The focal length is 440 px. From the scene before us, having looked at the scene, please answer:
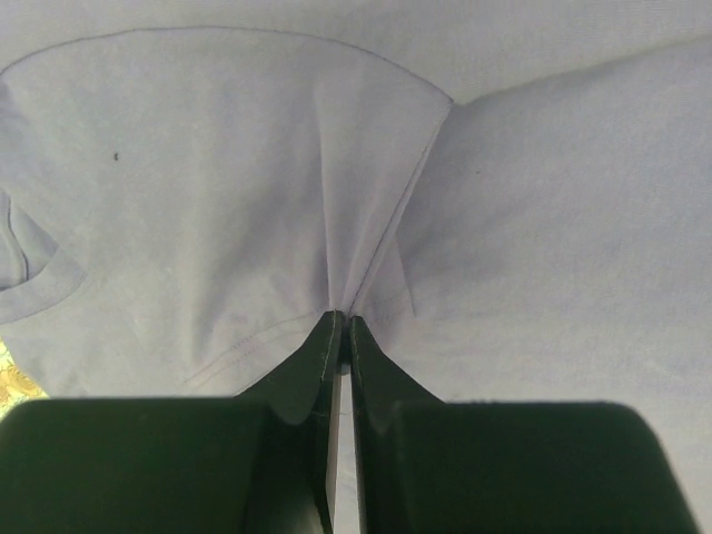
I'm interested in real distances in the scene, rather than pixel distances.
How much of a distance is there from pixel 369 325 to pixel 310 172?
0.229ft

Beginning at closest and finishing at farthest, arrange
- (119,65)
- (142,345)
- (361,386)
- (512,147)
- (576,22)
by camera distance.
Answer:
(361,386) → (576,22) → (512,147) → (119,65) → (142,345)

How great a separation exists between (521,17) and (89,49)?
0.541 feet

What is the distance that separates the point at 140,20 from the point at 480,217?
0.150 m

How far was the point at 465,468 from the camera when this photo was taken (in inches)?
1.18

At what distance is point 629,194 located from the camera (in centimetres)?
14.6

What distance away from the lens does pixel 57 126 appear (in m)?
0.196

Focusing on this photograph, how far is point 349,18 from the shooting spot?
0.146 metres

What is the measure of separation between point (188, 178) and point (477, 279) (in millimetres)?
130

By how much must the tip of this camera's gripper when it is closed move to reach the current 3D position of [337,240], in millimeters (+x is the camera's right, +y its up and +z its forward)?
(-3, 30, 27)

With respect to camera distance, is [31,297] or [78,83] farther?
[31,297]

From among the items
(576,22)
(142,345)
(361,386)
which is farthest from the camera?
(142,345)

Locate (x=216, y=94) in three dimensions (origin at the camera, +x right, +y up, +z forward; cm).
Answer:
(-5.1, 6.9, 17.0)

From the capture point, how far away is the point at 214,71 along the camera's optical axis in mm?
167

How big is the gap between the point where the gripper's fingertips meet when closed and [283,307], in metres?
0.059

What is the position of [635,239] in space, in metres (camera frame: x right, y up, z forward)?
(0.101, 0.011, 0.152)

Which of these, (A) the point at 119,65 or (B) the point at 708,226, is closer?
(B) the point at 708,226

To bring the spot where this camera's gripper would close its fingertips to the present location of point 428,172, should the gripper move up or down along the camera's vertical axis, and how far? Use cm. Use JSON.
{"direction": "up", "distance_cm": 5.4}

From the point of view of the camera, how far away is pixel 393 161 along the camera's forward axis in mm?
161

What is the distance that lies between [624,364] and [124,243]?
9.13 inches

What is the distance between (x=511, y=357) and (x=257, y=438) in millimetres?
175

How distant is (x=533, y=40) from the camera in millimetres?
134

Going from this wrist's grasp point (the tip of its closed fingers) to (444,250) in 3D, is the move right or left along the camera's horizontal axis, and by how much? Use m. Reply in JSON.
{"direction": "right", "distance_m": 0.040}

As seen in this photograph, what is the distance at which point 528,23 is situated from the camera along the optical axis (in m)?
0.131

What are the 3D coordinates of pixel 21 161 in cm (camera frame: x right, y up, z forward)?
(-15.9, 5.3, 21.1)

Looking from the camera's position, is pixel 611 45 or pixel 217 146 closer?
pixel 611 45

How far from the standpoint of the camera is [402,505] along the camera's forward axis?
3.1cm
